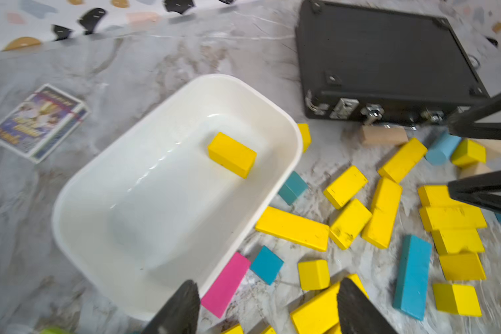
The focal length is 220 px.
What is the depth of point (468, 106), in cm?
34.7
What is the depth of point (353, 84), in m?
0.320
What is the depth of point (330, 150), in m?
0.344
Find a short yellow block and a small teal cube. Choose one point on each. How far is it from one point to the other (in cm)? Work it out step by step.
Short yellow block: pixel (412, 150), depth: about 35.0 cm
Small teal cube: pixel (267, 264), depth: about 25.4 cm
Difference in the image plane: about 26.0 cm
Depth difference = 35.0 - 25.4 = 9.6 cm
Straight-line distance = sqrt(difference in the image plane^2 + depth difference^2) = sqrt(26.0^2 + 9.6^2) = 27.7 cm
